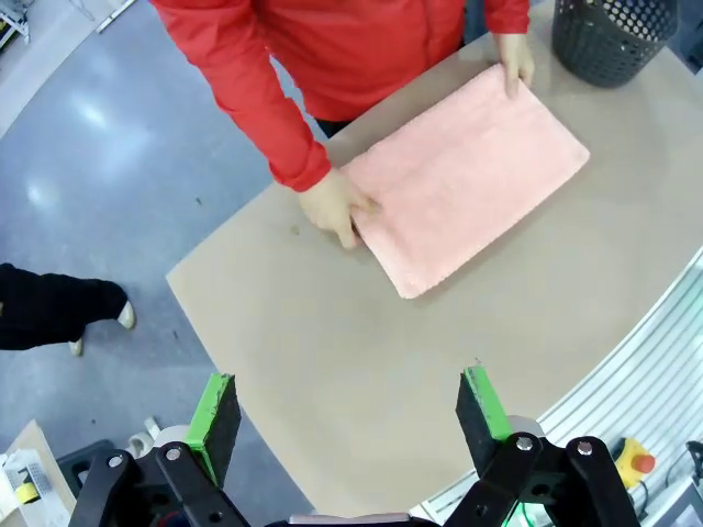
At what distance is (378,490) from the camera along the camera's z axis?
0.589 meters

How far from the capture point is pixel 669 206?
569 millimetres

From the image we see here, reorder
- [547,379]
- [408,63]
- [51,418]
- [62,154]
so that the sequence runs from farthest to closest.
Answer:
1. [62,154]
2. [51,418]
3. [408,63]
4. [547,379]

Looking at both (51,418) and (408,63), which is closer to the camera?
(408,63)

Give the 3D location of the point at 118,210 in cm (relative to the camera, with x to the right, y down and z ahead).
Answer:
(-123.3, -31.4, 185.1)

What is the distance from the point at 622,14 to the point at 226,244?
3.118 ft

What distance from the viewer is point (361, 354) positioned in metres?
0.633

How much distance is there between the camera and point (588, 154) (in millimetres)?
605

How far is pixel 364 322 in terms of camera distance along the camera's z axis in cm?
64.1

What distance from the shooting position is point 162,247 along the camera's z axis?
176.0 cm

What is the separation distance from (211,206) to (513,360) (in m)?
1.522

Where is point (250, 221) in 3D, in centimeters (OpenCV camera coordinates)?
(-18.2, -8.8, 70.7)

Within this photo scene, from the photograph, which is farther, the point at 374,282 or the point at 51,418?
the point at 51,418

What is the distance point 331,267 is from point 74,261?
6.341 ft

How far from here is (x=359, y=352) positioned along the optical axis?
63.4 centimetres

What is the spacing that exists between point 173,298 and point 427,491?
1490 millimetres

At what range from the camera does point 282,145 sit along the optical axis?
0.528 m

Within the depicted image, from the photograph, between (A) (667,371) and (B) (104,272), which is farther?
(B) (104,272)

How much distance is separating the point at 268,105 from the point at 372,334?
381 millimetres

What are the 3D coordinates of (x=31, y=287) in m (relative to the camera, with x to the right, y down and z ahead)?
(-1.101, 0.060, 1.061)

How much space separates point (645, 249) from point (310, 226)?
60.2cm

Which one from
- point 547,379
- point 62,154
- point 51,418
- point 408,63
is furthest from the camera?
point 62,154

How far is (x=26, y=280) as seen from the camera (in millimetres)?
1044
